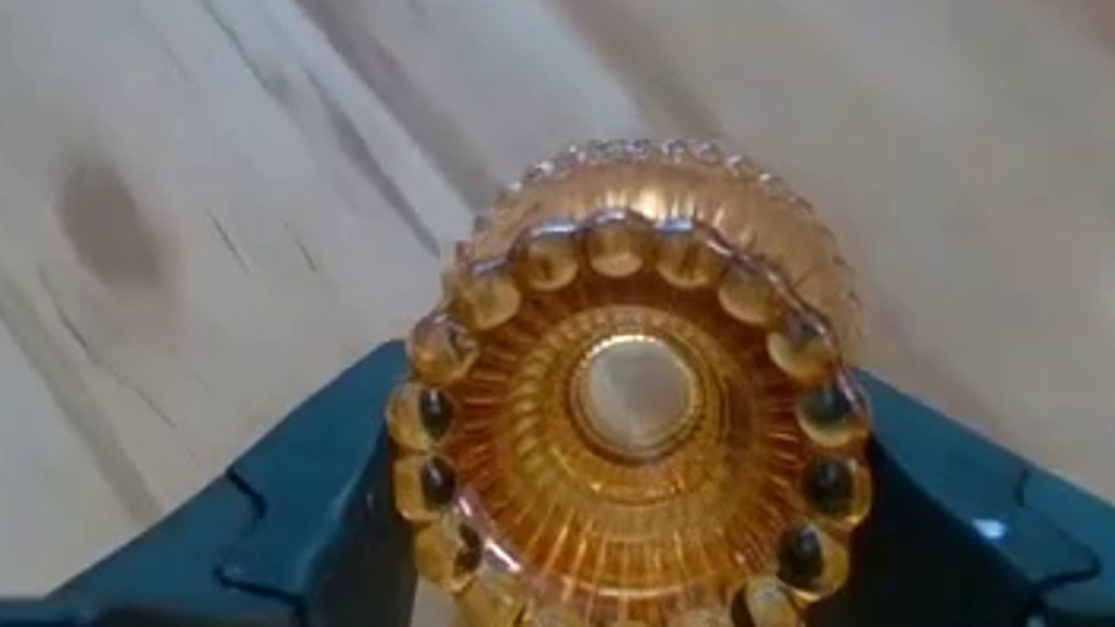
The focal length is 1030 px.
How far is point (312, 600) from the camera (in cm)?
6.2
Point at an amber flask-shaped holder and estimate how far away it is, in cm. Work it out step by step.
Location: (635, 422)
Edges: (395, 437), (858, 396)
Span in the image = √((858 − 395)² + (437 − 396)²) = 465 px
Actual span ≈ 3.7 cm
Distance = focal length × actual span / span in the image = 1030 × 3.7 / 465 = 8.2 cm
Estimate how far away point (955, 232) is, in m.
0.217
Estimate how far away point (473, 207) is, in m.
0.228
